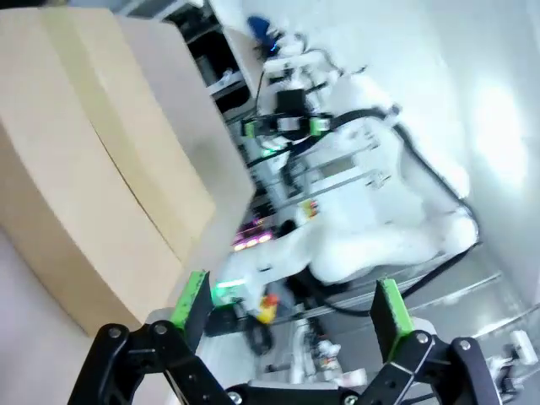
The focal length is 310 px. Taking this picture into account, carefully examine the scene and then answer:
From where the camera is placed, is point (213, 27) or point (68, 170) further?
point (213, 27)

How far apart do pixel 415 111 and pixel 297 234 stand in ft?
9.111

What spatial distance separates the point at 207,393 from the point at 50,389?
285mm

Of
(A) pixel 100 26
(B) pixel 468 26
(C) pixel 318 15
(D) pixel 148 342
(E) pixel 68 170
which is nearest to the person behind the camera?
(D) pixel 148 342

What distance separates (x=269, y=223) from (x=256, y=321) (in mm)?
1351

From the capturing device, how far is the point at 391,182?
305.5 cm

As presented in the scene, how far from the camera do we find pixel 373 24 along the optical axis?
2.564 m

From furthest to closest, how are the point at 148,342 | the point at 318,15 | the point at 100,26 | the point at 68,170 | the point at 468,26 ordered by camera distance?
the point at 318,15 → the point at 468,26 → the point at 100,26 → the point at 68,170 → the point at 148,342

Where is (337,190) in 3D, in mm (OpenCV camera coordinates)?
(409, -100, 1826)

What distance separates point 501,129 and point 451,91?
877 mm

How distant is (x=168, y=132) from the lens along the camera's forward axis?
0.410 meters

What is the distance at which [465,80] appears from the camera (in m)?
2.364

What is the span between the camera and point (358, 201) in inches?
72.96

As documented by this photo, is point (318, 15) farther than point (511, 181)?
Yes

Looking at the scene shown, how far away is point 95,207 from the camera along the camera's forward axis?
251 millimetres

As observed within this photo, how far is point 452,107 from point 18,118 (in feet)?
11.701

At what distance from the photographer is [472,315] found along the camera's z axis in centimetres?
252.4

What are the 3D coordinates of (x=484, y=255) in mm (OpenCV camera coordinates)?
(2501, 564, 2942)

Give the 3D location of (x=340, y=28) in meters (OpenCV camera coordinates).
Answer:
(0.694, -1.767, 2.631)

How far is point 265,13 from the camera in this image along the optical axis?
2.654m

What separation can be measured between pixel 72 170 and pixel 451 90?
3496mm

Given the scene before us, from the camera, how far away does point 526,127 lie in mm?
1676

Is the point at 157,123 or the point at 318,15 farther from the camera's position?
the point at 318,15
